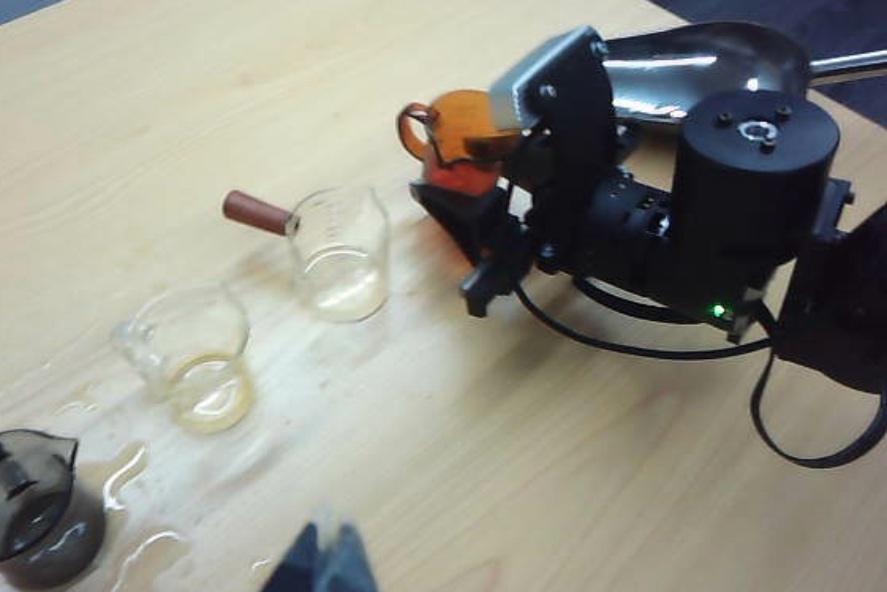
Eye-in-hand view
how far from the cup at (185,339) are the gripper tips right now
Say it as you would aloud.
three hundred fifty-four millimetres
